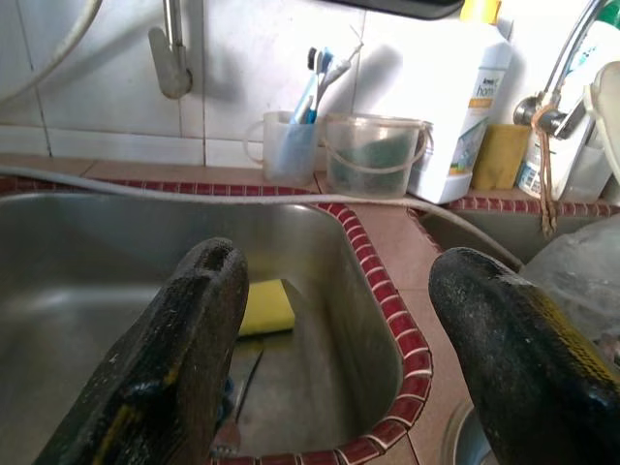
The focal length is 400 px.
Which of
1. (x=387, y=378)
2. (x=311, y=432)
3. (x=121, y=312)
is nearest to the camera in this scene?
(x=387, y=378)

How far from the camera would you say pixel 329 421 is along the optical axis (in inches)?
14.43

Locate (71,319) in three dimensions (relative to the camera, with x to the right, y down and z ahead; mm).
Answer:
(-280, 102, 449)

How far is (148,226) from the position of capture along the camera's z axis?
448 mm

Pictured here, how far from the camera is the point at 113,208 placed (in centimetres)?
43.3

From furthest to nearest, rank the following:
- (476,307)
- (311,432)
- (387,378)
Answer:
1. (311,432)
2. (387,378)
3. (476,307)

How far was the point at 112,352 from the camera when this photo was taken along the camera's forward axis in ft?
0.208

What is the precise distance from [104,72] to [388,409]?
1.509ft

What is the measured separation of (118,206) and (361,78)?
331 mm

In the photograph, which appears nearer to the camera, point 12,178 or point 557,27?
point 12,178

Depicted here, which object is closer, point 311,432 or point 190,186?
point 311,432

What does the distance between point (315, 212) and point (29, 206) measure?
1.004 ft

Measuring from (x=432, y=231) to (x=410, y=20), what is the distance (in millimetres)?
259

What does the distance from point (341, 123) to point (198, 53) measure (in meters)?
0.191

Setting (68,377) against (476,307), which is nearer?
(476,307)

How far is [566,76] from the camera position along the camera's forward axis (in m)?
0.498

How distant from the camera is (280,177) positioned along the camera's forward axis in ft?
1.561

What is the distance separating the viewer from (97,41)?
43.1 centimetres

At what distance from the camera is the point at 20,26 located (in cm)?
41.6

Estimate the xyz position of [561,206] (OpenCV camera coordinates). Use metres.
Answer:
(0.349, -0.034, 0.544)

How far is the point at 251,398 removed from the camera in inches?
15.51

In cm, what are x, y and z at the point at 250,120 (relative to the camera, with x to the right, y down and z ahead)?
(-8.0, -14.2, 49.9)

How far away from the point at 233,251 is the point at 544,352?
0.068 metres
